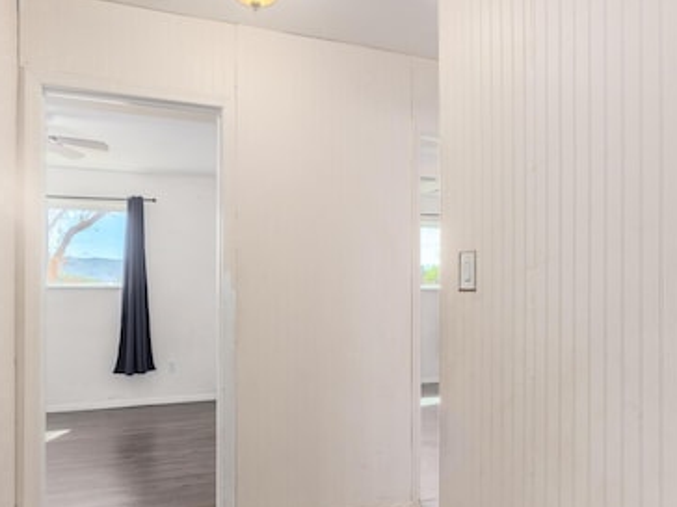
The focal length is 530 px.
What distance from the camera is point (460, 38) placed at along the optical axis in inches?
80.7

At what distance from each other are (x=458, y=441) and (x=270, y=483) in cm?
116

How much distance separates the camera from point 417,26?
281cm

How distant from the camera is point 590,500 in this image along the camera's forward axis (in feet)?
4.64

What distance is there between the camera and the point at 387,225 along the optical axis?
3038mm

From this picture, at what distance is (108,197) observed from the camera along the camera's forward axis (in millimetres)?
5642

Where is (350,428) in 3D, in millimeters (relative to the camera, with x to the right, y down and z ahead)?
(66, 955, 2870)

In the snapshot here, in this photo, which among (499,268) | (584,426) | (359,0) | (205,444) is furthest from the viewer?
(205,444)

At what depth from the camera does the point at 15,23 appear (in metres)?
2.34

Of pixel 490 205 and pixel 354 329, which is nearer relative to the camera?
pixel 490 205

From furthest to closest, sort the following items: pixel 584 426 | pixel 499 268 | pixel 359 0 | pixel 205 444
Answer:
pixel 205 444 → pixel 359 0 → pixel 499 268 → pixel 584 426

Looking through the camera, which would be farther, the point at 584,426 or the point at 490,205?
the point at 490,205

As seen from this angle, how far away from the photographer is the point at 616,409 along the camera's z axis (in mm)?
1357

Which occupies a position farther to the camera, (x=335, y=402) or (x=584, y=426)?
(x=335, y=402)

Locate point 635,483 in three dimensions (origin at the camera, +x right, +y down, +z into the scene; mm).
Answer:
(726, 567, 1295)

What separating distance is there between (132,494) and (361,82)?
9.12ft

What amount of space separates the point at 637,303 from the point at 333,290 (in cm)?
175

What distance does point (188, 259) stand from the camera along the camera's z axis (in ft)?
19.4

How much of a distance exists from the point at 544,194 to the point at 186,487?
283 centimetres

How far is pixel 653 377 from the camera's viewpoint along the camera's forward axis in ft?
4.14

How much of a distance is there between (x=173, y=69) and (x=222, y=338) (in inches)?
53.3

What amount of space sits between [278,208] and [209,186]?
137 inches

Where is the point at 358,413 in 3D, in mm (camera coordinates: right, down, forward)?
(107, 880, 2891)
